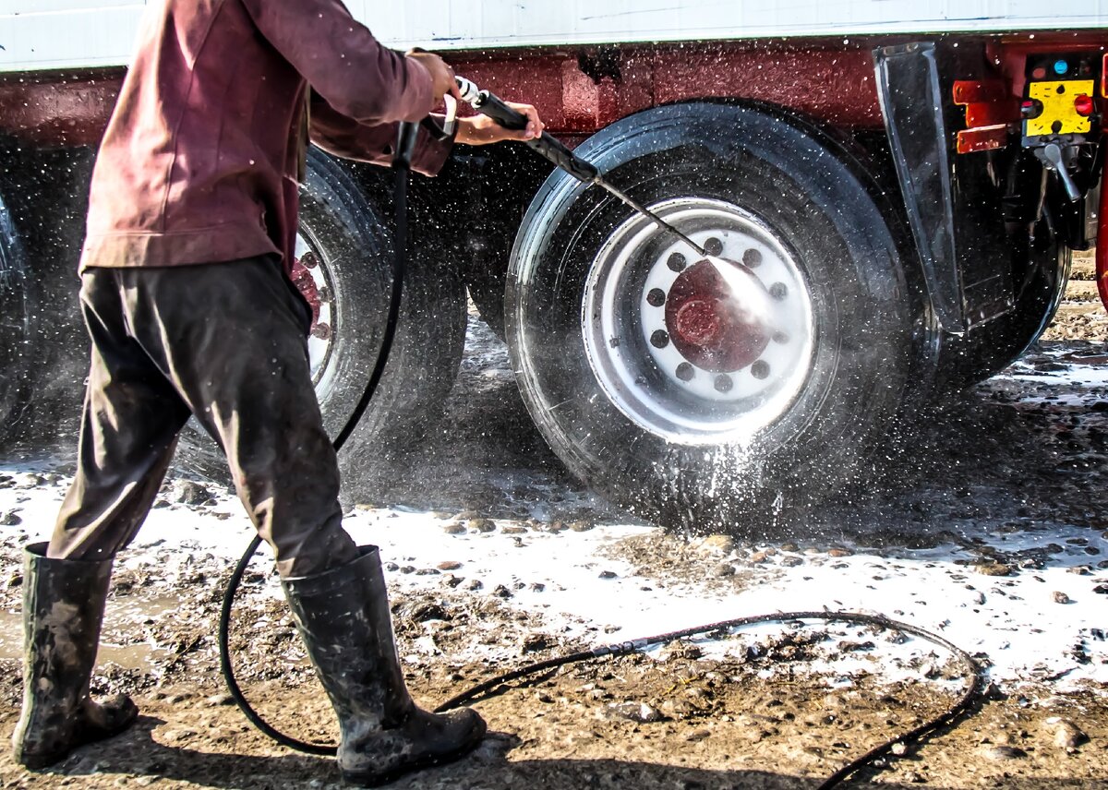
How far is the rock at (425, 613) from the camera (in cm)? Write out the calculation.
Edges: (406, 617), (448, 612)
Real size ~ 11.3 cm
Apparent size = sqrt((448 - 406)**2 + (617 - 612)**2) = 42 px
Focal length ~ 1130 px
Depth = focal length * real size / apparent size = 1130 * 11.3 / 42 = 304.0 cm
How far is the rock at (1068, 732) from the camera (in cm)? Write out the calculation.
Edges: (1047, 718), (1079, 746)
Real size ~ 8.7 cm
Apparent size = sqrt((1079 - 1047)**2 + (746 - 718)**2) = 43 px
Depth = focal length * real size / apparent size = 1130 * 8.7 / 43 = 228.6 cm
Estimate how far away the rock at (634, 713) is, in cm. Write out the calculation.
Edges: (605, 709), (665, 717)
Real size ~ 12.9 cm
Apparent size = sqrt((665 - 605)**2 + (717 - 709)**2) = 61 px
Depth = focal length * real size / apparent size = 1130 * 12.9 / 61 = 239.0 cm
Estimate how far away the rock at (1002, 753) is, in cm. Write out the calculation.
Edges: (979, 752), (1024, 752)
Real size ~ 8.9 cm
Apparent size = 1024 - 979 = 45 px
Depth = focal length * real size / apparent size = 1130 * 8.9 / 45 = 223.5 cm
